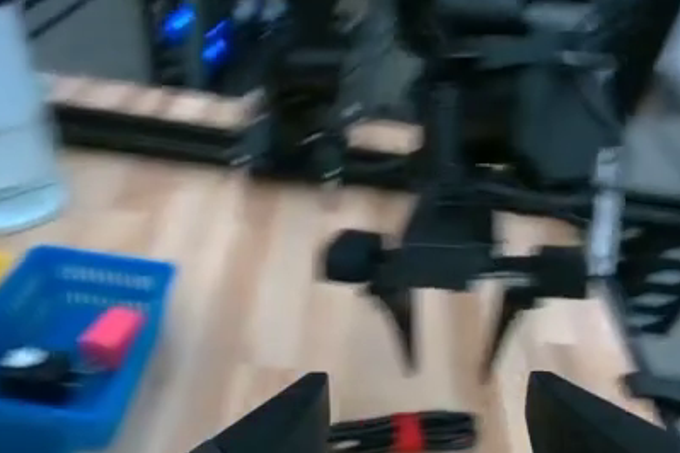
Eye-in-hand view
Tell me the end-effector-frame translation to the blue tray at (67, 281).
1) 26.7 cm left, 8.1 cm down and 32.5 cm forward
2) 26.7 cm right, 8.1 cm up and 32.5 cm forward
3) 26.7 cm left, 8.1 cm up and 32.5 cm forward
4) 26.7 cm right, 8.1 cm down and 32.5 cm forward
1) 26.7 cm left, 8.1 cm down and 32.5 cm forward
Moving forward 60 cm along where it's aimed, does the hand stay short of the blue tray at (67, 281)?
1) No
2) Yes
1) No
